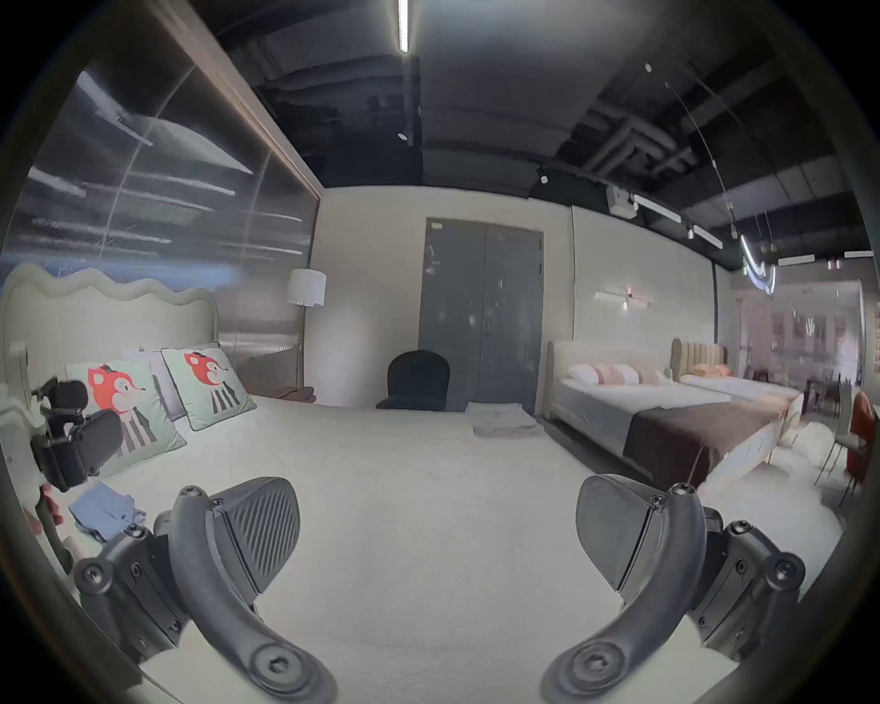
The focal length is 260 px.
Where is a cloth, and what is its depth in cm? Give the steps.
Position in the image: (490, 419)
Endpoints: (468, 419), (536, 421)
Span in the image = √((536 - 468)² + (421 - 419)²) = 68 px
True span ≈ 31.2 cm
Depth = focal length × true span / span in the image = 260 × 31.2 / 68 = 119.3 cm
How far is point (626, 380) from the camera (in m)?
2.37
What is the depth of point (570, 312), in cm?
292.3
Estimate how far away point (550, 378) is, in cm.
282.8
